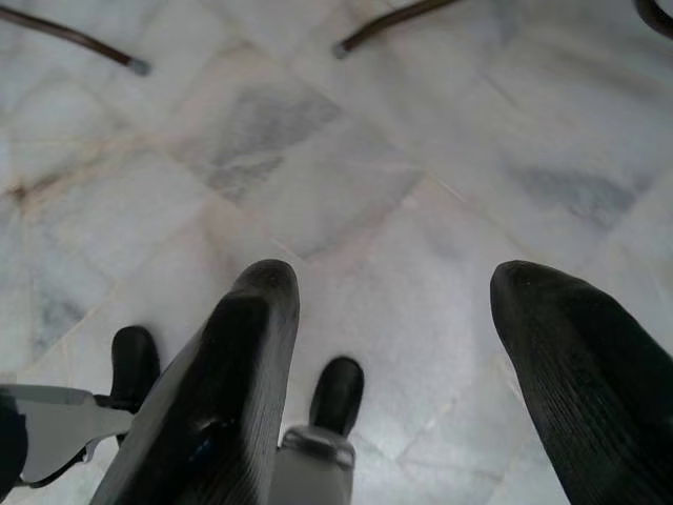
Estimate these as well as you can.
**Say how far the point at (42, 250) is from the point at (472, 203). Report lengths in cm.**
Around 74.2 cm, point to point.

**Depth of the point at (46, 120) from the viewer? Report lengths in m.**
It's roughly 0.804 m from the lens.

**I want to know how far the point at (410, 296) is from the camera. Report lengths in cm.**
Roughly 66.9 cm.

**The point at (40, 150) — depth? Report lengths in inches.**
I'd estimate 31.0 in.

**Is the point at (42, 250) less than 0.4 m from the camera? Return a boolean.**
false

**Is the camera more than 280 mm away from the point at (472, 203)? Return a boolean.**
true

